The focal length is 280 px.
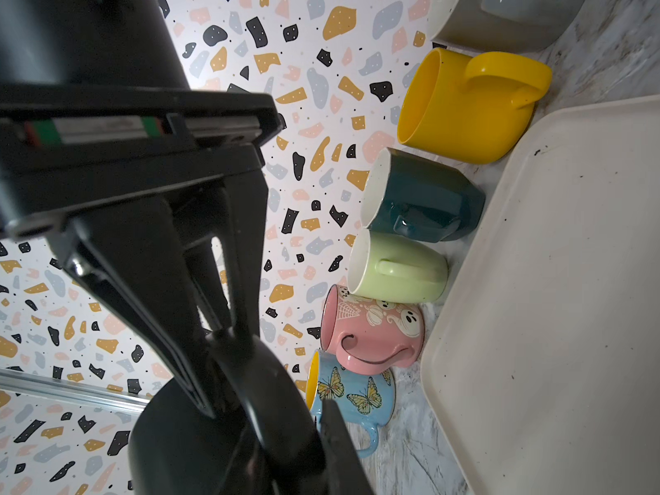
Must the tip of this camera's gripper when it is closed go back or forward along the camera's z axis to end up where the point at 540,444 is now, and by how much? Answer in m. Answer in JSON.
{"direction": "forward", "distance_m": 0.106}

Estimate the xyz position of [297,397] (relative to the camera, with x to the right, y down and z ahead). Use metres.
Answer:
(-0.010, 0.042, 0.081)

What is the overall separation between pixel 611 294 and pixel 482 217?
141 mm

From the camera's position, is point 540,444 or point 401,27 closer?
point 540,444

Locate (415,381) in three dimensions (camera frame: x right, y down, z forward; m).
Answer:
(0.106, 0.161, 0.361)

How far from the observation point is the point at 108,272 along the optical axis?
0.215 feet

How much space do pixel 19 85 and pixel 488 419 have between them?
1.043 ft

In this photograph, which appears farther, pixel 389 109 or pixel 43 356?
pixel 43 356

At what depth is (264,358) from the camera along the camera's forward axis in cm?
8.8

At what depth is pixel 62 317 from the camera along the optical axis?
599 millimetres

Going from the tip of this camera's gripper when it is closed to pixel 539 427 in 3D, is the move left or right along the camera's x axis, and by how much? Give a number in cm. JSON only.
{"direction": "right", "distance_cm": 15.2}

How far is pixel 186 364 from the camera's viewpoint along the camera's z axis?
8.5cm

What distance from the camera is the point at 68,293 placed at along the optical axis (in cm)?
58.6

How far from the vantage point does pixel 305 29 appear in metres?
0.509

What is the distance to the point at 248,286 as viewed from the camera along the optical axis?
0.325 ft

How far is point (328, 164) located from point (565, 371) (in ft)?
1.552

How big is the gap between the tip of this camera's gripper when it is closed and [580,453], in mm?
187

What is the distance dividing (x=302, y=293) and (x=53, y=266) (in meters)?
0.577

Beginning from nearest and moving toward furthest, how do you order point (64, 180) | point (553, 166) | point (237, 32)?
point (64, 180), point (553, 166), point (237, 32)

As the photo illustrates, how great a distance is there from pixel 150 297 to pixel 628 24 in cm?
32.8

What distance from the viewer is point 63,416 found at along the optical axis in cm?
59.1

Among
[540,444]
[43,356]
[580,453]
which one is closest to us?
[580,453]

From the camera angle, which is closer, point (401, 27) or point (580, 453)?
point (580, 453)

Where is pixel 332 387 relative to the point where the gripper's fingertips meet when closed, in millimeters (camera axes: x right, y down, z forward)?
(12, 125, 283)

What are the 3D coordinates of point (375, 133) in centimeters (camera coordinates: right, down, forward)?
(8.4, -20.7, 56.8)

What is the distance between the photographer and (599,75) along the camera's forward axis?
228mm

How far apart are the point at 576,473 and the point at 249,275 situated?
22.0cm
